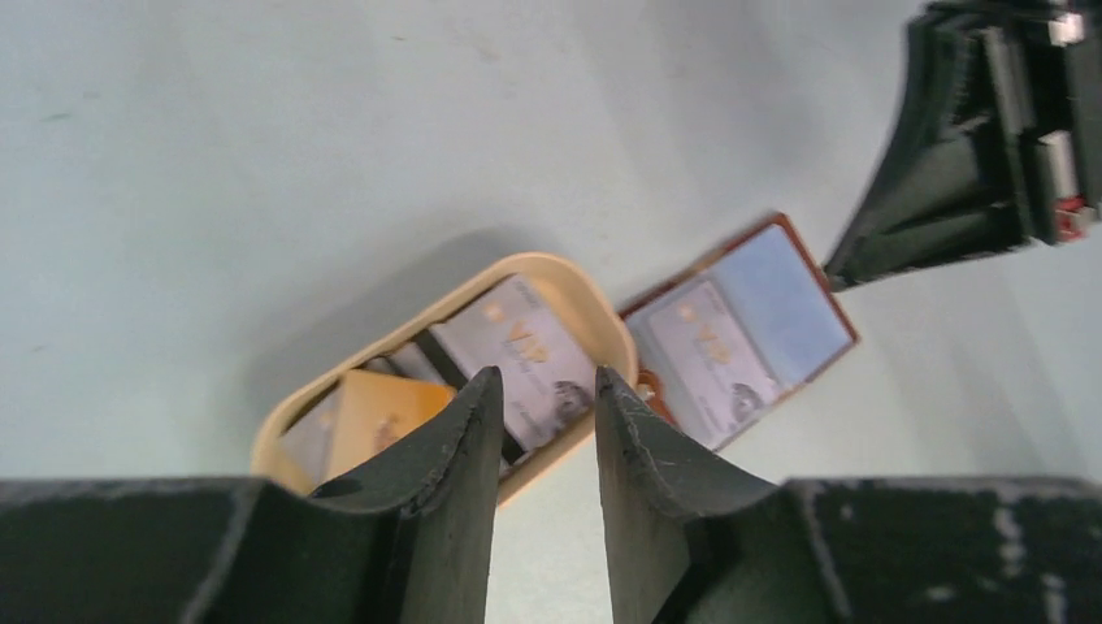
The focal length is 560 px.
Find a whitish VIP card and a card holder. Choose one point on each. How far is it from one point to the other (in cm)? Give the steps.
Whitish VIP card: at (724, 377), depth: about 34.2 cm
Card holder: at (576, 299), depth: about 31.7 cm
Gap in the image plane: about 10.3 cm
Depth gap = 34.2 - 31.7 = 2.5 cm
Total distance = sqrt(gap in the image plane^2 + depth gap^2) = sqrt(10.3^2 + 2.5^2) = 10.6 cm
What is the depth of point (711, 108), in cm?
39.2
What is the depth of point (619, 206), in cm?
36.1
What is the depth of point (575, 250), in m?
0.348
